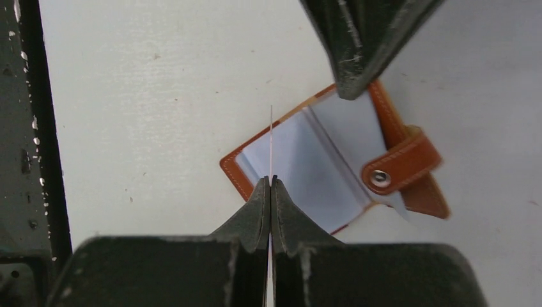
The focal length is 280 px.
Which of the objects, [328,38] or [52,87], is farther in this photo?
[52,87]

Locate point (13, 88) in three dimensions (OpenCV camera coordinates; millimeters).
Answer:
(-205, -51, 216)

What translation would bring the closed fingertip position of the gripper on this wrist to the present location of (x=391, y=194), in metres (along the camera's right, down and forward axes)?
(0.068, 0.006, 0.005)

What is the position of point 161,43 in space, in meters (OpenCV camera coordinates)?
(-0.088, -0.087, 0.215)

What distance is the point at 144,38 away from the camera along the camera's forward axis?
0.214m

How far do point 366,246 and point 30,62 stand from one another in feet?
0.935

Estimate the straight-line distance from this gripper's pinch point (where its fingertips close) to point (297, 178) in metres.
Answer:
0.053

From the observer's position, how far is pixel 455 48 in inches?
8.52

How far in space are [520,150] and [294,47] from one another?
0.205 m

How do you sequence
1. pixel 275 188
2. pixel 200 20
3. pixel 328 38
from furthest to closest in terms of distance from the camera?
pixel 200 20, pixel 328 38, pixel 275 188

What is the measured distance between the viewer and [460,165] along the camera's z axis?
22.7 cm

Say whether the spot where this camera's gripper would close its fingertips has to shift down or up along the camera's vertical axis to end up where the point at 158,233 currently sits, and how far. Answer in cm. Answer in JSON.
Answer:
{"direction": "down", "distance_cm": 5.1}

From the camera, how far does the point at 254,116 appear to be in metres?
0.222

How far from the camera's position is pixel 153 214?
23.0 cm

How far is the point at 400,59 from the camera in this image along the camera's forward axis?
0.217 metres

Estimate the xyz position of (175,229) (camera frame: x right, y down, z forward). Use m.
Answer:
(-0.083, 0.064, 0.232)

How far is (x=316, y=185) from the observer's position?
0.643 feet

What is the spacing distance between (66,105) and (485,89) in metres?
0.339

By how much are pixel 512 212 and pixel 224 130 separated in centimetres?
25.2

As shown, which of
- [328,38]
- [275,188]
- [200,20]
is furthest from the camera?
[200,20]

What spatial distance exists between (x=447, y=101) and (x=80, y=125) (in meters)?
0.298

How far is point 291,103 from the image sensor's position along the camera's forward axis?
0.724ft

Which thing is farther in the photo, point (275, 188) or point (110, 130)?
point (110, 130)

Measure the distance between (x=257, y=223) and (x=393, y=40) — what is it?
3.87 inches

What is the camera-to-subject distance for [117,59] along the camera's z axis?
216 millimetres

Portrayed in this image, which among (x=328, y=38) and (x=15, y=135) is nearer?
(x=328, y=38)

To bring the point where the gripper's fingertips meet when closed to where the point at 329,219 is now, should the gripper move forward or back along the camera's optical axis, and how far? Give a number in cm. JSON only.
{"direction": "forward", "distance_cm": 5.2}
